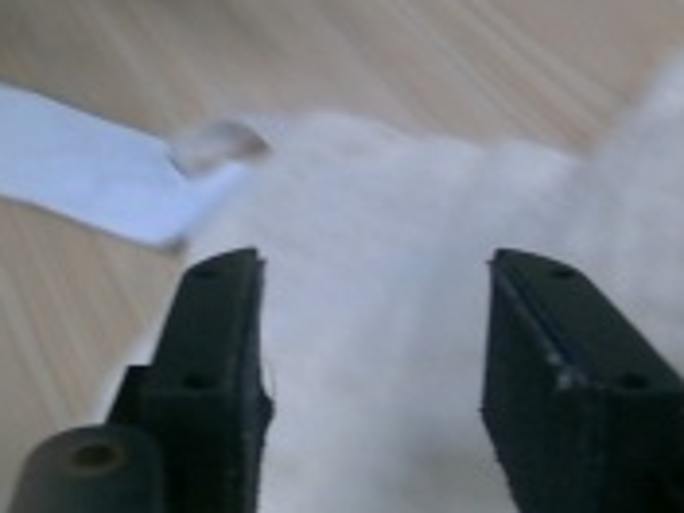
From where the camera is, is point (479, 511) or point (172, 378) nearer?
point (172, 378)

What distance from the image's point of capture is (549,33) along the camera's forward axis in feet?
0.713

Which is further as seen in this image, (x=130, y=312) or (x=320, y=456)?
(x=130, y=312)

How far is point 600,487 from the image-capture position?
7.4 cm

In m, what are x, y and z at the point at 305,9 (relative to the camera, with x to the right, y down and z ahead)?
(-0.010, -0.068, 0.232)

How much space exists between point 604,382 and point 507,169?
12.6 cm

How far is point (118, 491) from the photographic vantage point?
6.3cm

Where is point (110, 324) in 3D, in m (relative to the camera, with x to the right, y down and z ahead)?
(-0.052, 0.015, 0.186)

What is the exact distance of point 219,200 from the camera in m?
0.200

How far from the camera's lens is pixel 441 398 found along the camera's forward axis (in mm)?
169

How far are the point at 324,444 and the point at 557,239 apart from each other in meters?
0.067

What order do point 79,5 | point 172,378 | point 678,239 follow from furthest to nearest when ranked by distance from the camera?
point 79,5
point 678,239
point 172,378

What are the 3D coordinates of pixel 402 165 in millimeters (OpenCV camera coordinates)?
(14, -21, 199)

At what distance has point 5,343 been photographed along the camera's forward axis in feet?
0.613

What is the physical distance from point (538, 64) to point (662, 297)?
0.227ft

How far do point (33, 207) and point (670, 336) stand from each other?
5.86 inches

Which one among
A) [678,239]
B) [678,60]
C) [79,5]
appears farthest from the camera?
[79,5]

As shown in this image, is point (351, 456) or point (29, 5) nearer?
point (351, 456)

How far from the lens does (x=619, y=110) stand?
20.2 cm

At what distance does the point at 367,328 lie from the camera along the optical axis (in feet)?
0.588

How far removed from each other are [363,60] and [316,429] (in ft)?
0.327

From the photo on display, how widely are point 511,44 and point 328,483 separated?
0.121 metres

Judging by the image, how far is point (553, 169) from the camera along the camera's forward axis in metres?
0.194
